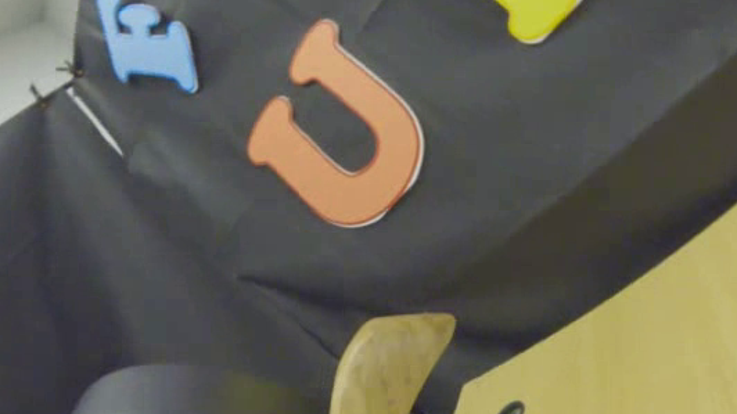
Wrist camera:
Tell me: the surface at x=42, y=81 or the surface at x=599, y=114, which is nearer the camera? the surface at x=599, y=114
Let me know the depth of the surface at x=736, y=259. about 0.401 meters
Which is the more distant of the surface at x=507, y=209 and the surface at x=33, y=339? the surface at x=33, y=339
